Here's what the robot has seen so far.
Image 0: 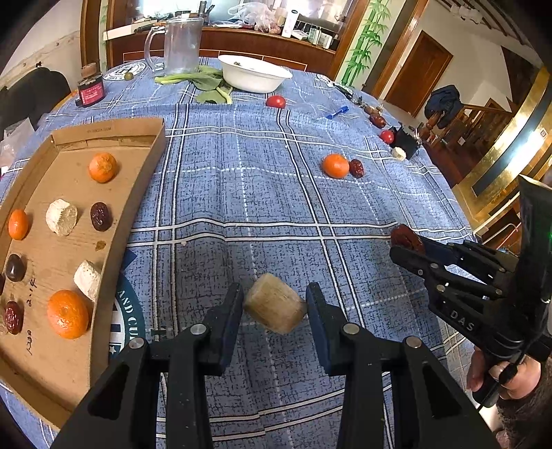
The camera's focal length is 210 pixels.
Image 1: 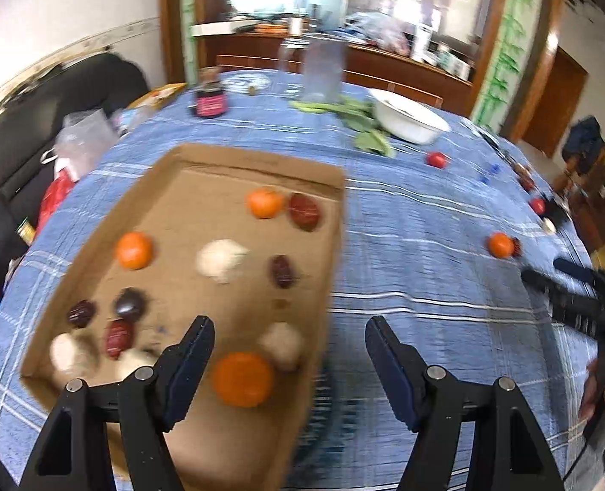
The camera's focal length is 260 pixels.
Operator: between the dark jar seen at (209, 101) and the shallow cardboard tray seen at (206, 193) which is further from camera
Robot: the dark jar
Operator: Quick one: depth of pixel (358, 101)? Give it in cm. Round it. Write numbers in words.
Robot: forty-four centimetres
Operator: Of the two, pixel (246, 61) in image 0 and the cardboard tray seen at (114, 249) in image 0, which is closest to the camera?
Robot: the cardboard tray seen at (114, 249) in image 0
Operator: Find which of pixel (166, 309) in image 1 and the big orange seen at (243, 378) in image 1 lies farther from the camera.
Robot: pixel (166, 309) in image 1
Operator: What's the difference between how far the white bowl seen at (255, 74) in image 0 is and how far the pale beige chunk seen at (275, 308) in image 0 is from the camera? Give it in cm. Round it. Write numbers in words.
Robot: nineteen centimetres
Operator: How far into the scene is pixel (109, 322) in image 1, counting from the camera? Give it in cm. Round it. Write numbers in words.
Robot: sixteen centimetres
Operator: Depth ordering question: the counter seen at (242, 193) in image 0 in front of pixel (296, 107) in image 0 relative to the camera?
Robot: yes
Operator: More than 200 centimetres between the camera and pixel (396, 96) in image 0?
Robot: yes
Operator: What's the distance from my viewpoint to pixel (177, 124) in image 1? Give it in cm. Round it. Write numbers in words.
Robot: thirty-six centimetres
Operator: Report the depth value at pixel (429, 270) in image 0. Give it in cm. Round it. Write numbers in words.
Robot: thirteen centimetres
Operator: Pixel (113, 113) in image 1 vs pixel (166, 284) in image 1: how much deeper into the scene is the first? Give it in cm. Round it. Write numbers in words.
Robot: fifty-four centimetres
